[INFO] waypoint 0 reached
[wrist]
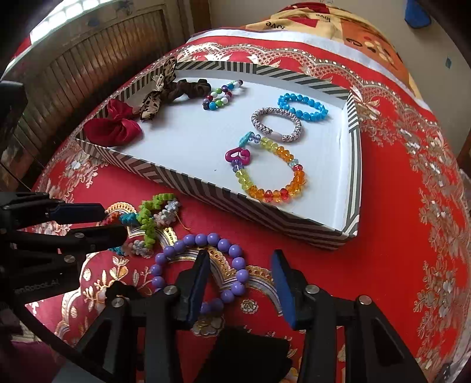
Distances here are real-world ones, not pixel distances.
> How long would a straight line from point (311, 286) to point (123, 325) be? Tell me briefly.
About 87 millimetres apart.
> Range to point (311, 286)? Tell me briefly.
I'd estimate 77 millimetres.
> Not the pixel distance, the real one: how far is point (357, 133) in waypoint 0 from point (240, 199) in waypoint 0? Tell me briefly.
Estimated: 135 millimetres.
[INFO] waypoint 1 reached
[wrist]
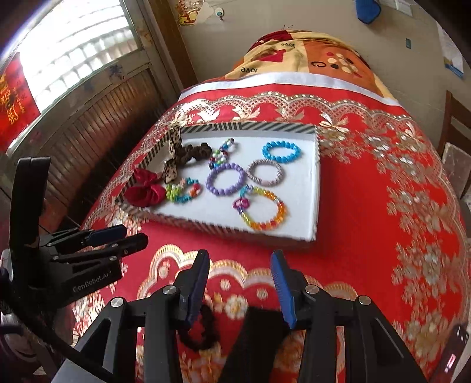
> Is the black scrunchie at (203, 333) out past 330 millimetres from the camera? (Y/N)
N
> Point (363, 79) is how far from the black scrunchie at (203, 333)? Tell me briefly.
691 millimetres or so.
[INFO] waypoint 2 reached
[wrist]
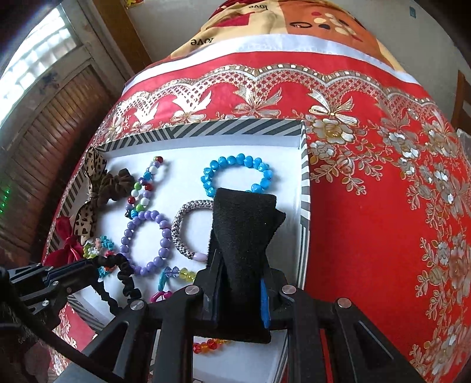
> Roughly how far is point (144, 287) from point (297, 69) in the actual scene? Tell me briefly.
approx 347 millimetres
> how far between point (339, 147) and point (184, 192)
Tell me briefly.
Around 174 millimetres, point to point.
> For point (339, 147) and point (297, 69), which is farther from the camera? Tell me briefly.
I'd go with point (297, 69).
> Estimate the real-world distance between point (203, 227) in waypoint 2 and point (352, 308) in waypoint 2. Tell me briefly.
Just about 130 millimetres.
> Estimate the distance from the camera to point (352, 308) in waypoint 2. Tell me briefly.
Roughly 61 millimetres from the viewpoint.
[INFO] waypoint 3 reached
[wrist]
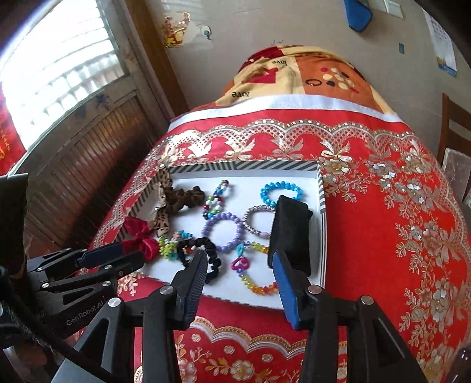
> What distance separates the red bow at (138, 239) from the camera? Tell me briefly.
It's 274 millimetres away.
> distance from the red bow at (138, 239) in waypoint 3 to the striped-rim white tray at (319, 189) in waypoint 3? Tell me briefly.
Roughly 303 millimetres in a straight line.
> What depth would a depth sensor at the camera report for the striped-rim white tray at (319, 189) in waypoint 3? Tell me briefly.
It's about 250 millimetres away.
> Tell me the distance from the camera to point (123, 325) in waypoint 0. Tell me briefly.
About 52 millimetres.
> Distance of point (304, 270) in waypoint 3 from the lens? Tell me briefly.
Looks like 187 millimetres.
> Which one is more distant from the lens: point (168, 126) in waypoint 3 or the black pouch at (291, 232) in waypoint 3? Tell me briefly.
Probably point (168, 126) in waypoint 3.
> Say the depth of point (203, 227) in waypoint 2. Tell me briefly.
158 millimetres.
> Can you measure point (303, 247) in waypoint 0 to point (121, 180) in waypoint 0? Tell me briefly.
I'd say 189 millimetres.
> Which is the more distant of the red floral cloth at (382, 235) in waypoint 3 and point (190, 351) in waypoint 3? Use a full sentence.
The red floral cloth at (382, 235) in waypoint 3 is more distant.
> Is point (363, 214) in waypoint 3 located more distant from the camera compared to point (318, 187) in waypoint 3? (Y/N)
N
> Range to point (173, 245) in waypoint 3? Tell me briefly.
261 millimetres or so.
